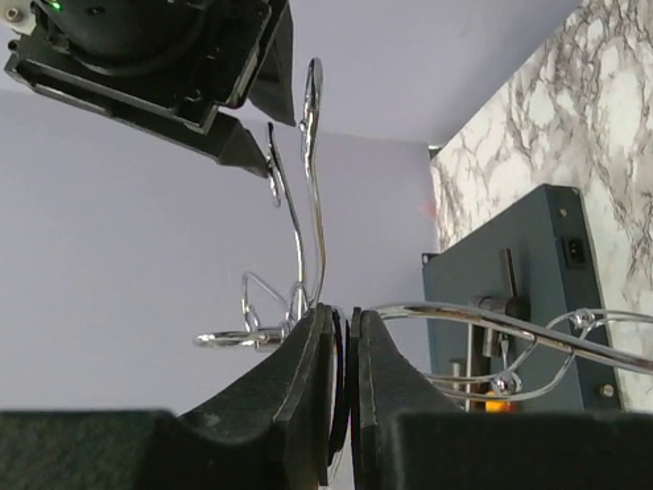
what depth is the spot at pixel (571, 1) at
I'd estimate 56.5 centimeters.
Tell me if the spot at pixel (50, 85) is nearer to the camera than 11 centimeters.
No.
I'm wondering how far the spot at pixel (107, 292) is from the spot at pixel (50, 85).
Around 47.9 centimeters.
